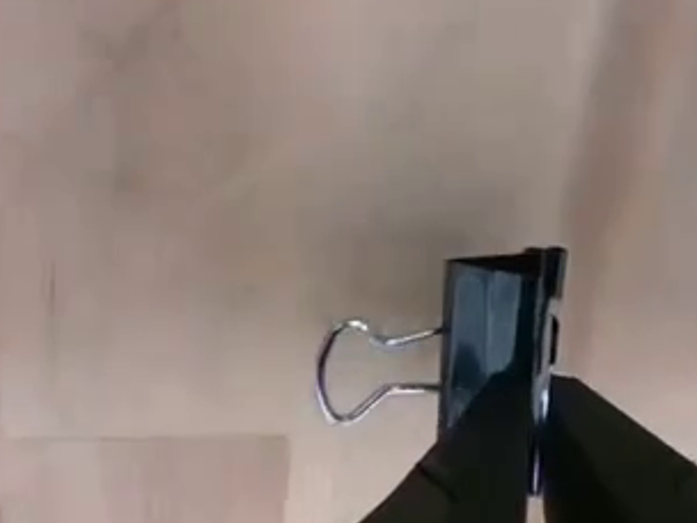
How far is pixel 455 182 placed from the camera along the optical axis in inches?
5.01

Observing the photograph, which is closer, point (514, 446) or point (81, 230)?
point (514, 446)

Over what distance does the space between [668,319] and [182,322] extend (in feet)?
0.298

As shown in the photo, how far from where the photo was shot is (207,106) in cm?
11.9

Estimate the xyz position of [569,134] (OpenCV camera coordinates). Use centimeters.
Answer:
(3.9, -2.2, 12.8)

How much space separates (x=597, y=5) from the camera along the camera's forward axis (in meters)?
0.123

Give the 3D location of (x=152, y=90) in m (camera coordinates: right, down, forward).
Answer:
(-0.028, -0.025, 0.118)

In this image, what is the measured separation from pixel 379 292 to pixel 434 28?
4.5 cm

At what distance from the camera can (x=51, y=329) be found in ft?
0.410

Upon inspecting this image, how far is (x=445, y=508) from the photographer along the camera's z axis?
0.213 feet

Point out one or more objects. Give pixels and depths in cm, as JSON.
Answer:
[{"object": "binder clip", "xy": [500, 338], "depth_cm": 11.1}]

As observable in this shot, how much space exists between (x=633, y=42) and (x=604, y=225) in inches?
1.29

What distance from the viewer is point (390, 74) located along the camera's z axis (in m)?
0.121

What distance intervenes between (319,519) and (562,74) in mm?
92

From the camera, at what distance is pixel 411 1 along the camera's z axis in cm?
11.9

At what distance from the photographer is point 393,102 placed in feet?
0.402

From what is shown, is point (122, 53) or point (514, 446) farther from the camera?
point (122, 53)
